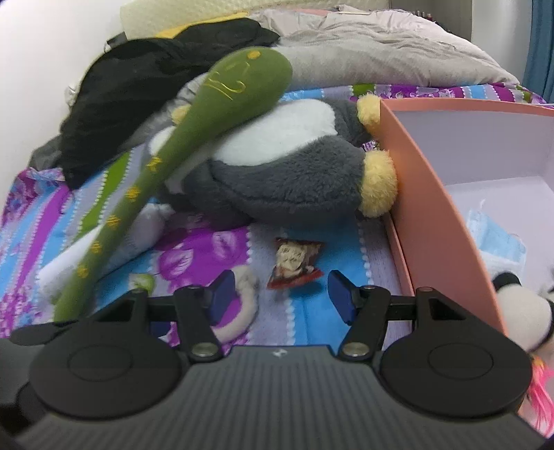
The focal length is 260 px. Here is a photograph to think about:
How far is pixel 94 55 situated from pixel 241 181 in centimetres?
202.6

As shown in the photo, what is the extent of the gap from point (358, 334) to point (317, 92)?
448mm

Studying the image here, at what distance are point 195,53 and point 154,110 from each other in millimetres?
155

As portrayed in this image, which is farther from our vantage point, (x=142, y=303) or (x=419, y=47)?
(x=419, y=47)

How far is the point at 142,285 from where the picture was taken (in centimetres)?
25.2

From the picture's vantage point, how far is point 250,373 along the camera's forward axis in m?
0.053

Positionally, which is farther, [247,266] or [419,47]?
[419,47]

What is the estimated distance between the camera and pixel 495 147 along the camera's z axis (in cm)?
22.3

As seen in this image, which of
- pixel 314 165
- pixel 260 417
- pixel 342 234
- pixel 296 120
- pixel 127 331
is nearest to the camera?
pixel 260 417

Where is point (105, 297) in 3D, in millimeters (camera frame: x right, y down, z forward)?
(-212, 99, 247)

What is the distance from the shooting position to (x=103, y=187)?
0.397m

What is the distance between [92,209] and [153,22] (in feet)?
5.357

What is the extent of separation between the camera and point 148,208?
0.886 ft

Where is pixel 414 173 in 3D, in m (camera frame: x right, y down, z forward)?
(0.092, -0.029, 0.159)

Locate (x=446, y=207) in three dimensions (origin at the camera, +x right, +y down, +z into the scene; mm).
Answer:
(90, -5, 119)

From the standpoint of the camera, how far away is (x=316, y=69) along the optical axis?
0.416 metres

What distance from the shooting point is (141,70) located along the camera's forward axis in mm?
385

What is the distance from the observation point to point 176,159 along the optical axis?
0.238 metres

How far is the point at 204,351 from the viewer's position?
0.061 metres

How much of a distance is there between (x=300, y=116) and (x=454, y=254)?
0.186m

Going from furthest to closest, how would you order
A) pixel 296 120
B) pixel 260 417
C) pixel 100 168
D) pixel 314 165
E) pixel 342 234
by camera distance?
pixel 100 168, pixel 342 234, pixel 296 120, pixel 314 165, pixel 260 417

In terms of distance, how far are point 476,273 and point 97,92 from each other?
60.7 cm

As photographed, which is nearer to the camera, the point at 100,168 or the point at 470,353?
the point at 470,353
